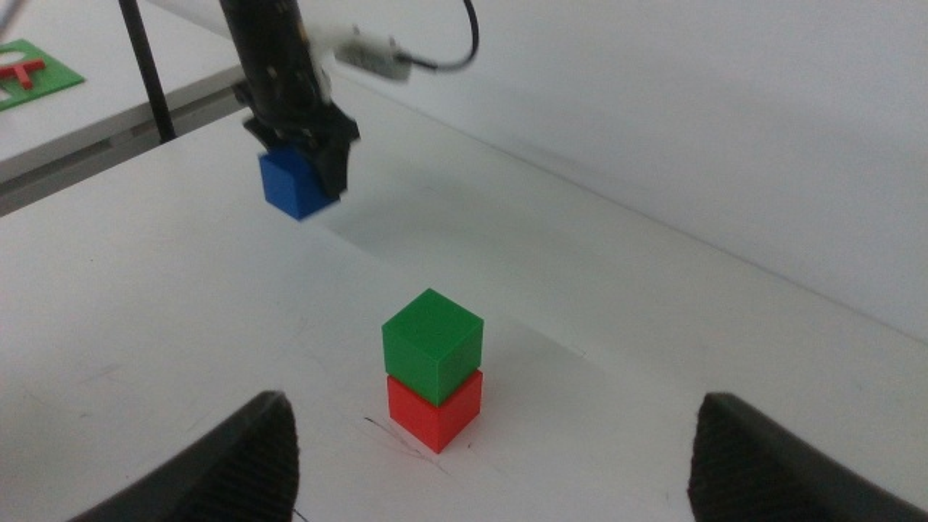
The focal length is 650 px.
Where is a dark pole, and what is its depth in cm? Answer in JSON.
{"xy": [152, 80], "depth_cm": 79.2}
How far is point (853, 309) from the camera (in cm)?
61.9
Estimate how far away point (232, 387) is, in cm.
53.3
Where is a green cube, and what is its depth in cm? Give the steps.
Position in the image: (432, 334)
Edges: (393, 316), (472, 373)
Size in pixels = sqrt((472 - 393)**2 + (373 - 316)**2) = 97 px
Actual size ~ 7.1 cm
Distance from the camera = focal length * actual size / size in pixels = 650 * 7.1 / 97 = 47.6 cm
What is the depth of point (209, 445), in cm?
9.2
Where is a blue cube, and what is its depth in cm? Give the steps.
Position in the image: (295, 195)
Edges: (266, 153), (311, 214)
Size in pixels = sqrt((311 - 266)**2 + (214 - 153)**2) = 76 px
Actual size ~ 6.6 cm
Distance from the camera = focal length * actual size / size in pixels = 650 * 6.6 / 76 = 56.4 cm
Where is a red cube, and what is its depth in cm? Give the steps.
Position in the image: (429, 421)
Edges: (390, 415), (479, 409)
Size in pixels = sqrt((479 - 390)**2 + (415 - 409)**2) = 89 px
Actual size ~ 6.8 cm
Distance from the camera = focal length * actual size / size in pixels = 650 * 6.8 / 89 = 49.7 cm
